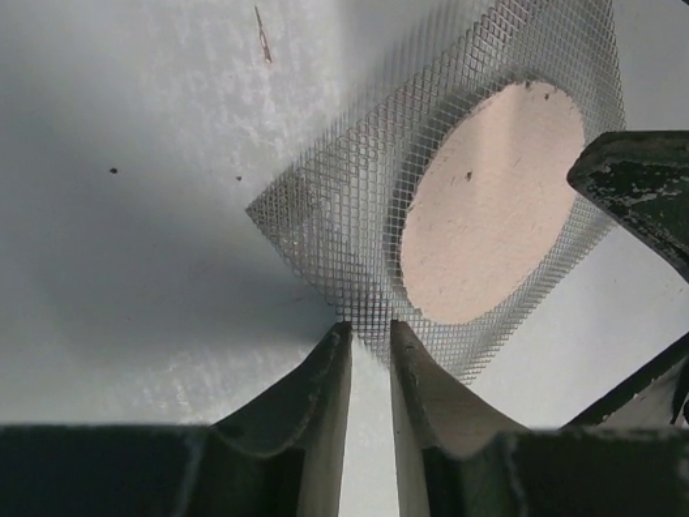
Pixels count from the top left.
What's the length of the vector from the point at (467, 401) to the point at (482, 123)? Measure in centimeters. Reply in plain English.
roughly 9.0 cm
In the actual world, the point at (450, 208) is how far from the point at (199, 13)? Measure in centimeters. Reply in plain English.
About 9.1 cm apart.
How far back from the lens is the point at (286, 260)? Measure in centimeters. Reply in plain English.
Roughly 13.1 cm.
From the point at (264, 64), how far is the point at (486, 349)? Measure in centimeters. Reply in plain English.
It's about 14.8 cm.
